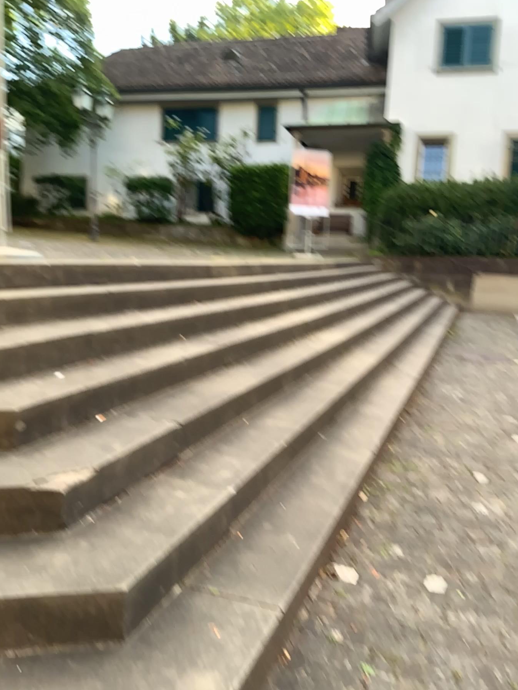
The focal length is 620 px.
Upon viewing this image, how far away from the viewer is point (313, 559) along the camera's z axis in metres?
2.27

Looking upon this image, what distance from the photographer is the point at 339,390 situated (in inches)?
173

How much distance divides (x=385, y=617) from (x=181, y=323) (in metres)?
2.40

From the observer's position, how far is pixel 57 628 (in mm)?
1561

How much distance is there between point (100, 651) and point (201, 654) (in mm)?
265

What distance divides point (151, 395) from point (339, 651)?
4.73 ft

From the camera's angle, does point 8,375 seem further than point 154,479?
Yes

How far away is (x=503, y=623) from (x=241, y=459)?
4.07 feet

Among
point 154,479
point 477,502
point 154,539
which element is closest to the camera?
point 154,539

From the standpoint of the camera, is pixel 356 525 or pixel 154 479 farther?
pixel 356 525

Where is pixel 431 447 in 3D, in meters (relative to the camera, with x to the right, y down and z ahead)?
(1.19, 0.71, 4.29)

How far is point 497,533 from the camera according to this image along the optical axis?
2998 millimetres

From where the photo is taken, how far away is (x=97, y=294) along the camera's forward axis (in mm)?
3832

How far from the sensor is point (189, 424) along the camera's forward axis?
113 inches

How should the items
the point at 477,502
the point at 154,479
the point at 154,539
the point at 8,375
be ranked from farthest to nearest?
1. the point at 477,502
2. the point at 8,375
3. the point at 154,479
4. the point at 154,539

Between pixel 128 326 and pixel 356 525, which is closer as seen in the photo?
pixel 356 525

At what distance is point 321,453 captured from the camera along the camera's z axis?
3.23 meters

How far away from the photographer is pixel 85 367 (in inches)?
114

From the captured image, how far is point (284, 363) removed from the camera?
4406 millimetres

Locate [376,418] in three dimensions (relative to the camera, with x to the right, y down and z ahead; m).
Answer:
(0.80, 0.50, 4.20)

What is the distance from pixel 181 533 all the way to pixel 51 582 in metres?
0.47

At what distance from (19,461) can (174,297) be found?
2.62m

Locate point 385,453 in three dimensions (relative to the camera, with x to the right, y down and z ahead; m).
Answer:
(0.79, 0.68, 3.87)
